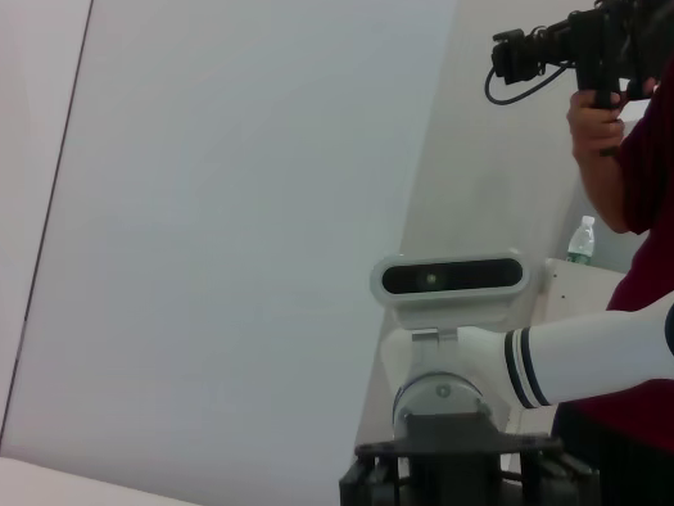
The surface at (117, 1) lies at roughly 0.858 meters from the camera.
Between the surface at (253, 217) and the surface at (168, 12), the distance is 0.240 meters.
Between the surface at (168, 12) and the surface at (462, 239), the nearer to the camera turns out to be the surface at (168, 12).
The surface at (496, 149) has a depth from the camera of 1.911 meters.
